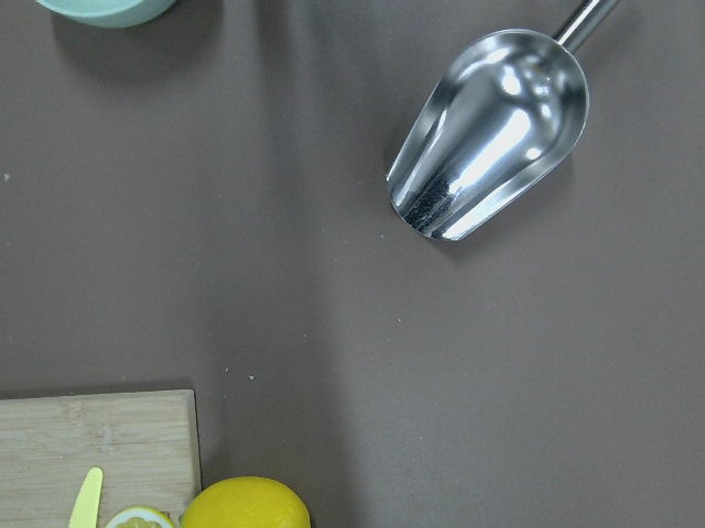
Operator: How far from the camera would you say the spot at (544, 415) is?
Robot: Approximately 36.8 cm.
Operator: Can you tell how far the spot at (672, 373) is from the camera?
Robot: Approximately 36.2 cm.
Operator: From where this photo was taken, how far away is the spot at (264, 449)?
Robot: Approximately 38.2 cm.
